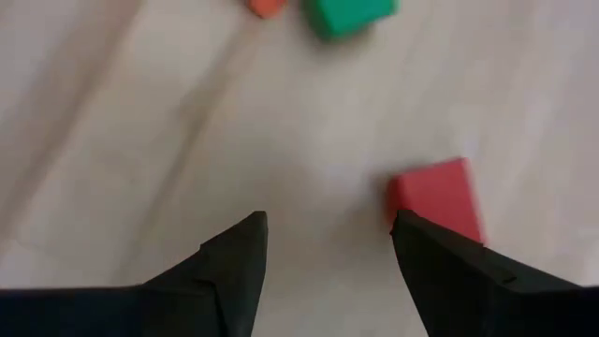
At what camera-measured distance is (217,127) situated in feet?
0.43

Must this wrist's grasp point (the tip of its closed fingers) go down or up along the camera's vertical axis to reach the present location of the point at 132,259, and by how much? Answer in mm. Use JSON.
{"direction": "down", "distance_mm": 19}

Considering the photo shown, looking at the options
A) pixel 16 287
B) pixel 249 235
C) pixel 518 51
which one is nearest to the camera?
pixel 249 235

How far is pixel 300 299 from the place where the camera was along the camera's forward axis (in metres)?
0.13

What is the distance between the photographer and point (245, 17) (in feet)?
0.44

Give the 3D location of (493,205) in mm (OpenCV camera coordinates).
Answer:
(89, 16, 140)

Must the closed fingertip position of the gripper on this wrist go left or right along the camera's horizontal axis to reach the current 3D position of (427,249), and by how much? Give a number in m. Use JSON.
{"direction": "right", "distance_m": 0.023}

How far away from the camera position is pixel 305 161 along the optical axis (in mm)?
134

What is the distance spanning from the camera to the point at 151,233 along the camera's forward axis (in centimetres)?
12.7

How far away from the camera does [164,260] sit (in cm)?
12.7

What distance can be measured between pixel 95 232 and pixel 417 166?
0.14 meters

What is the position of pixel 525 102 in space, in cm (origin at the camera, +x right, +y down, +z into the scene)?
(10.6, -3.2, 14.3)

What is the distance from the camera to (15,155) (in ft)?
0.41

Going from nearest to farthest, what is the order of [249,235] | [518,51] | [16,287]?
[249,235] < [16,287] < [518,51]

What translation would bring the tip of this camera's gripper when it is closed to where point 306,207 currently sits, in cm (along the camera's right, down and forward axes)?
(-0.8, -0.2, 2.4)

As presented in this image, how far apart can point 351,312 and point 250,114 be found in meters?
0.10

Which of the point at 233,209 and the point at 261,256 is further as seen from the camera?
the point at 233,209

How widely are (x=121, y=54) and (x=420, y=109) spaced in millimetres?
133

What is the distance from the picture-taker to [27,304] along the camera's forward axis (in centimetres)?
3.5

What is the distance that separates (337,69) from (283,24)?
31 millimetres

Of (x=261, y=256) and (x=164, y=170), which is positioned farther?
(x=164, y=170)

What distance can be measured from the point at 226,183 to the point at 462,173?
95mm

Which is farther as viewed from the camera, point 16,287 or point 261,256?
point 16,287

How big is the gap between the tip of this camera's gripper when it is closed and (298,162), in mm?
35

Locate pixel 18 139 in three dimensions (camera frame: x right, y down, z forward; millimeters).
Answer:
(-117, -13, 125)

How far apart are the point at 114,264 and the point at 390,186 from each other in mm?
120

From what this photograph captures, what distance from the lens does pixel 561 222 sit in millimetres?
142
